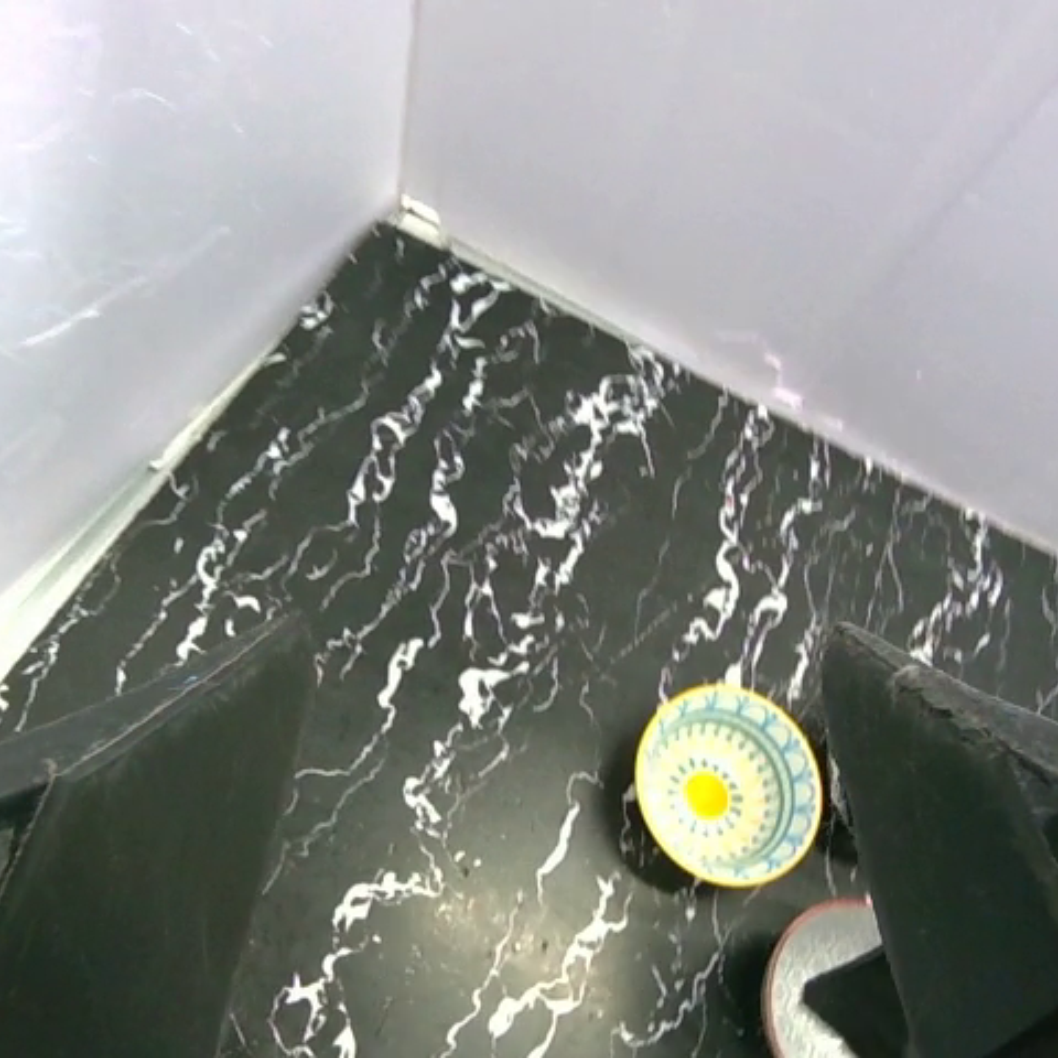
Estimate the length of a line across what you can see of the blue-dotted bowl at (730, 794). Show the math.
Actual size ≈ 12.2 cm
Opposite edges: (683, 696), (775, 879)
Size in pixels = √((775 - 683)² + (879 - 696)²) = 205 px
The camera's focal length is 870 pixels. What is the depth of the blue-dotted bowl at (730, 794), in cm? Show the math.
Depth = focal length · actual size / size in pixels = 870 · 12.2 / 205 = 51.8 cm
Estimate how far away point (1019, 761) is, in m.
0.09
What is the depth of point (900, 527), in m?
0.74
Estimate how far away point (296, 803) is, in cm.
51.6
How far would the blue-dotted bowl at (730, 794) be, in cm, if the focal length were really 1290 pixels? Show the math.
Depth = focal length · actual size / size in pixels = 1290 · 12.2 / 205 = 76.8 cm
